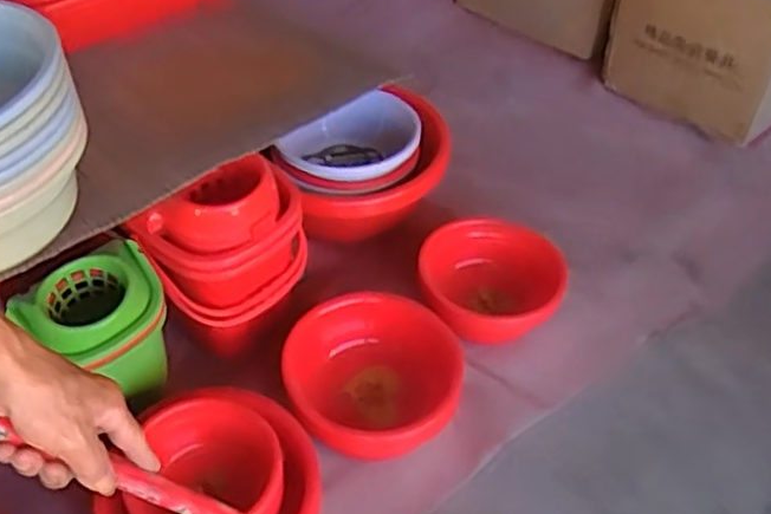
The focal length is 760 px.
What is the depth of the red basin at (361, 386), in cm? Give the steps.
Edge pixels: (280, 375), (464, 375)
Real size ~ 34.3 cm
Size in the image = 464 - 280 = 184 px
Depth = focal length * real size / size in the image = 760 * 34.3 / 184 = 141.7 cm
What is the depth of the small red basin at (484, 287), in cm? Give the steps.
Edge pixels: (418, 277), (568, 277)
Real size ~ 31.3 cm
Size in the image = 568 - 418 = 150 px
Depth = focal length * real size / size in the image = 760 * 31.3 / 150 = 158.6 cm
